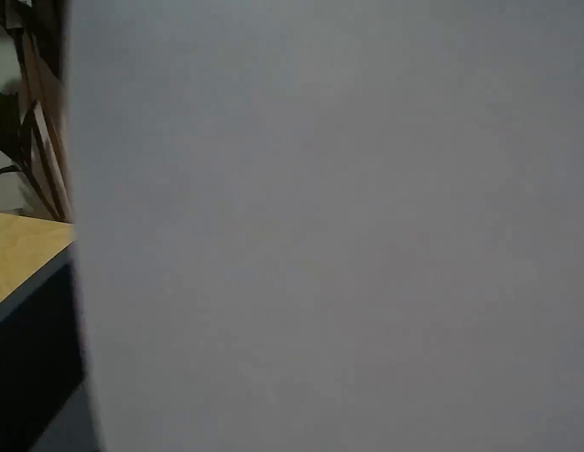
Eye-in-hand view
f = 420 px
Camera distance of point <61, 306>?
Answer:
About 25.2 cm from the camera.
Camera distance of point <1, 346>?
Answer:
About 20.8 cm from the camera.
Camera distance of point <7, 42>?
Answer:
About 139.1 cm from the camera.
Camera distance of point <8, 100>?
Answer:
About 112.1 cm from the camera.
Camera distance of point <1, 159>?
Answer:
About 188.6 cm from the camera.
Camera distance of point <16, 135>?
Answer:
About 126.7 cm from the camera.
